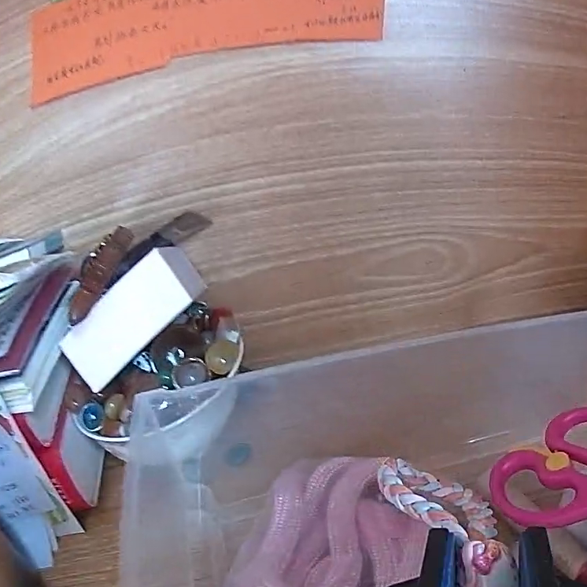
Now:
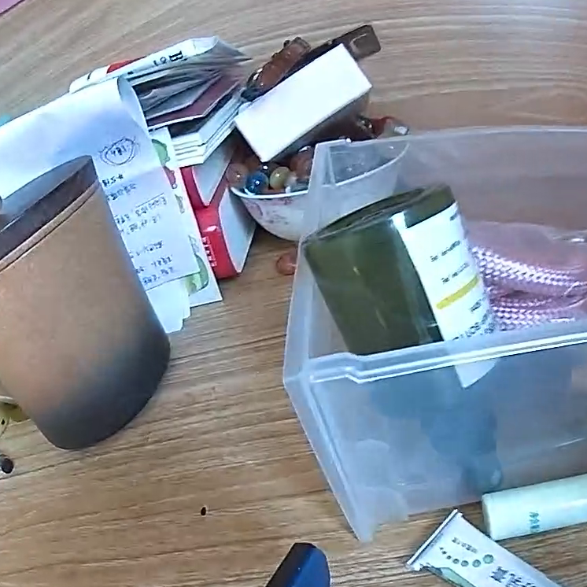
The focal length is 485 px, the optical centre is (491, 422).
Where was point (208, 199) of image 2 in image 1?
[48, 439]
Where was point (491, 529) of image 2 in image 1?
out of view
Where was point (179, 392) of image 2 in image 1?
out of view
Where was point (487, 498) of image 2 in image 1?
out of view
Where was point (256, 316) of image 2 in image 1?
[118, 559]
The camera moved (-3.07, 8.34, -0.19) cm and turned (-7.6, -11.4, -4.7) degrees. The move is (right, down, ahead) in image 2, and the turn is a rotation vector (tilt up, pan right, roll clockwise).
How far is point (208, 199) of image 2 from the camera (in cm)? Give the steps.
In image 1: (48, 439)
Lens distortion: too large to triangulate
Depth by eye ≈ 20.3 cm
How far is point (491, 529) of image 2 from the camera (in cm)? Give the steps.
In image 1: out of view, so can't triangulate
Depth by eye ≈ 14.5 cm
